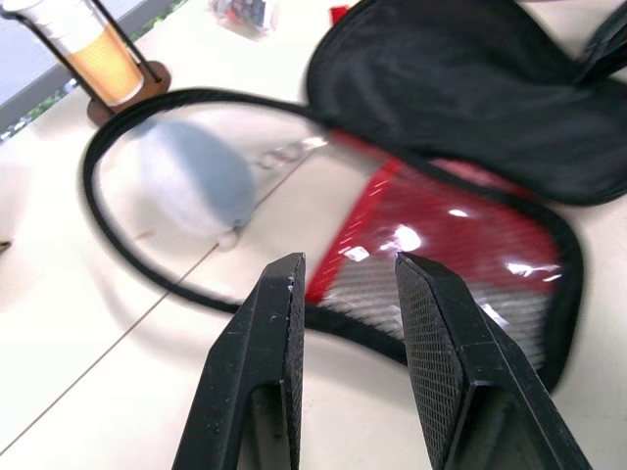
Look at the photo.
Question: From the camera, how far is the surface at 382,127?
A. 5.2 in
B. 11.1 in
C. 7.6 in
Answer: B

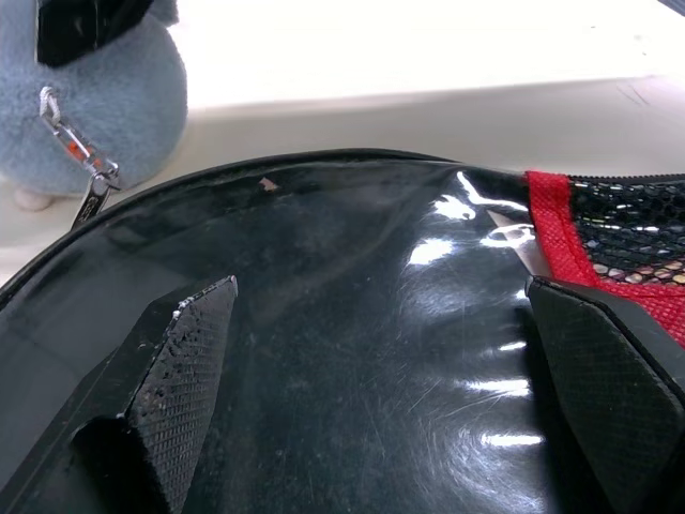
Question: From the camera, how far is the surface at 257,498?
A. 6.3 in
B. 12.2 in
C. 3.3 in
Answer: C

